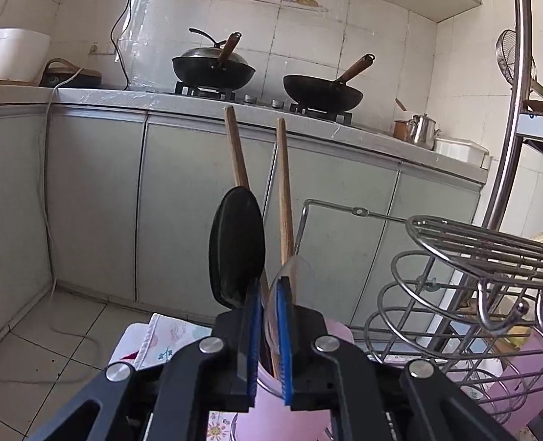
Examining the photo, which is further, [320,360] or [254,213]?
[254,213]

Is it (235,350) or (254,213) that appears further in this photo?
(254,213)

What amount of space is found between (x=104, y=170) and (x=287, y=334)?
3.044 ft

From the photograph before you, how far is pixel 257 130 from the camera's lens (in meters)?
0.822

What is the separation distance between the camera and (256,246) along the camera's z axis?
0.122 metres

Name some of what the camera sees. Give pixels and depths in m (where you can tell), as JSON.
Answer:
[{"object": "flowered worktop", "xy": [219, 431], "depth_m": 0.228}, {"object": "black spoon", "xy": [236, 245], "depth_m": 0.115}, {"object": "wooden-handled spoon", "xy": [285, 192]}, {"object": "wire rack", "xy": [493, 270]}]

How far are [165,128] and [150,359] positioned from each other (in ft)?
2.250

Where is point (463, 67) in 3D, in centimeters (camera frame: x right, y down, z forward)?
(85.9, -67.2, 100.9)

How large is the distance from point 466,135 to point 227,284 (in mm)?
1276

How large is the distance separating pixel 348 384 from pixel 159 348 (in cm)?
29.3

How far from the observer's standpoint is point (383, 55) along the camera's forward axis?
1.252 metres

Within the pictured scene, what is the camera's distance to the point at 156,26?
1.146m

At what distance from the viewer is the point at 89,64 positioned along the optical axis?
1.162m

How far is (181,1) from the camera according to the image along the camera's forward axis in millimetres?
1113

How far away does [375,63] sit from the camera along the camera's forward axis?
1267 millimetres

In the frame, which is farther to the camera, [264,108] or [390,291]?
[390,291]

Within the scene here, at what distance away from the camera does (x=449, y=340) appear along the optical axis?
0.527 m

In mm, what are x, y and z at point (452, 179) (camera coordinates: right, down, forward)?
(620, -135, 894)
